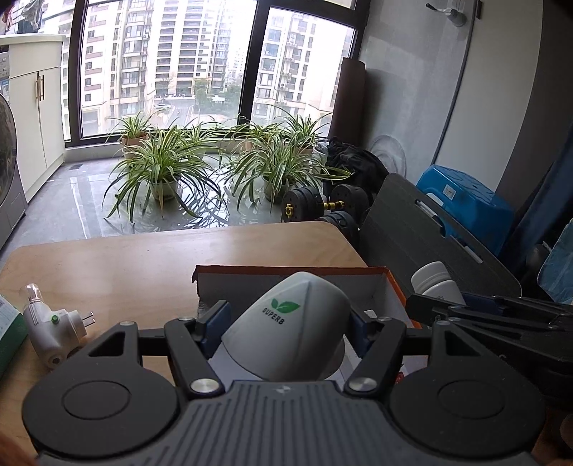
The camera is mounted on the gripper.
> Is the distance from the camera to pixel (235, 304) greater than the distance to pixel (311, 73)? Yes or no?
No
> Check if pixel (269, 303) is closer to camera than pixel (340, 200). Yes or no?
Yes
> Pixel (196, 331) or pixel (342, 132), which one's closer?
Pixel (196, 331)
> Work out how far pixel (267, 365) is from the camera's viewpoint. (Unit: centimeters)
Approx. 10.2 cm
